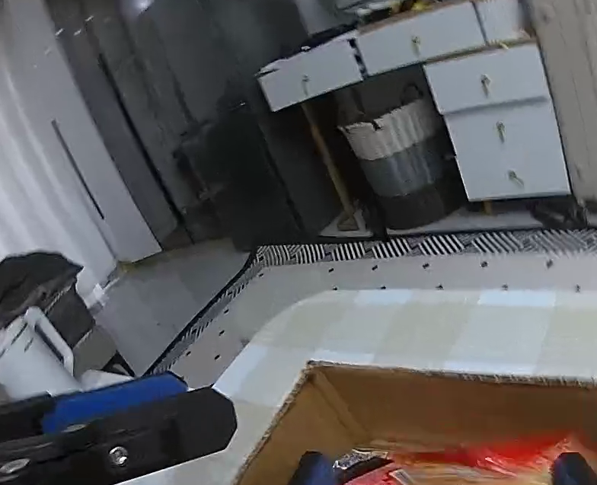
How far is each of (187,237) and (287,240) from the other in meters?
0.95

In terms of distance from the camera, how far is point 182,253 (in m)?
3.10

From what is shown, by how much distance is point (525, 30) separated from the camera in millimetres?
1219

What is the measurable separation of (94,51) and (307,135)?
5.011ft

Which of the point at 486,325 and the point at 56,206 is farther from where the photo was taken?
the point at 56,206

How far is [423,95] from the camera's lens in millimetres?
1649

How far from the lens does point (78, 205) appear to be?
348.5 centimetres

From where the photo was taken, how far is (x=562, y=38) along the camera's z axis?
1115 millimetres

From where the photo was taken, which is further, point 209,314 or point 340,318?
point 209,314

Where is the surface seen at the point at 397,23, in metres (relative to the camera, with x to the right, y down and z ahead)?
(0.266, -0.735, 1.409)

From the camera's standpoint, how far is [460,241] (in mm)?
1574

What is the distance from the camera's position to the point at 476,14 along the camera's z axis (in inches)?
49.61

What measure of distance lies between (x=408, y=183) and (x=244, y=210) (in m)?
0.89

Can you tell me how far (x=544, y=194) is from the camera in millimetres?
1413

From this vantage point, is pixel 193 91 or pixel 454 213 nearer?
pixel 454 213

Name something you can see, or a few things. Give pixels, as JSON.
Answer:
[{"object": "open cardboard box", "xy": [481, 384]}]

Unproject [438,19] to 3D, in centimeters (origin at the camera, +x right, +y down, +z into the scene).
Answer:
(38.2, -73.0, 133.0)

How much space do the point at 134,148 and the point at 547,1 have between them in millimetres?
2322
